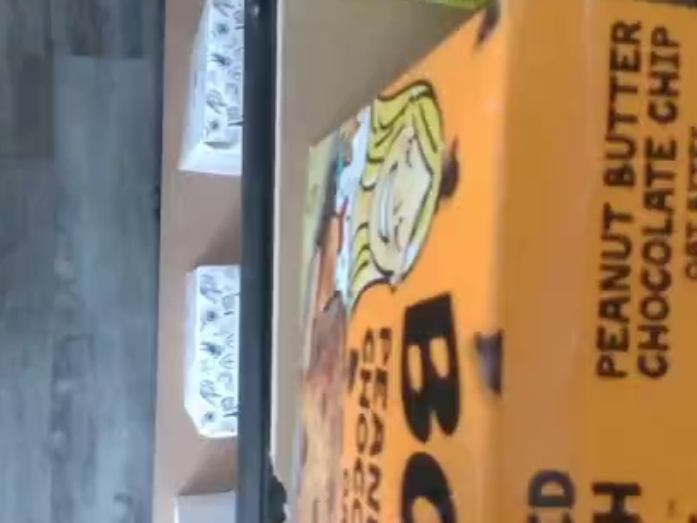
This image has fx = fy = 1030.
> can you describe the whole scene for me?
an orange package with black lettering and a smiling cartoon face fills the right side, and the view is turned sideways. to the left there's a dark edge, then a brownish surface with white boxes that have black drawings on them. past that is a grey wood-look floor.
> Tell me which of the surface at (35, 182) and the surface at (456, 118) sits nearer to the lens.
The surface at (456, 118)
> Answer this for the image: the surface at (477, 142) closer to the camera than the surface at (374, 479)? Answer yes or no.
Yes
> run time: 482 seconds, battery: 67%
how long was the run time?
the run time was 482 seconds.
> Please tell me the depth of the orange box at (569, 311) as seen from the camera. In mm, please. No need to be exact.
About 132 millimeters
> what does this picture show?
a close-up, sideways view of an orange box with a blonde cartoon character on it, with some white patterned boxes and a grey floor off to the left.
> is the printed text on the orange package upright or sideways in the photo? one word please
sideways
